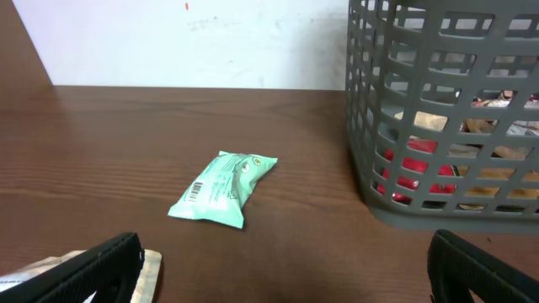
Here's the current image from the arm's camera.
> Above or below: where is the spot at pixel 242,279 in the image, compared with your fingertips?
below
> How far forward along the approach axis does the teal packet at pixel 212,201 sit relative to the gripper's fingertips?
roughly 6.6 in
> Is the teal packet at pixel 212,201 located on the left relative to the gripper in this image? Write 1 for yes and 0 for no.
1
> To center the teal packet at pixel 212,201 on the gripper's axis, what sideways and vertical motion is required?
left: 2.4 in / down: 4.0 in
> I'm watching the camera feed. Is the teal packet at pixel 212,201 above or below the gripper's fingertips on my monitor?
above
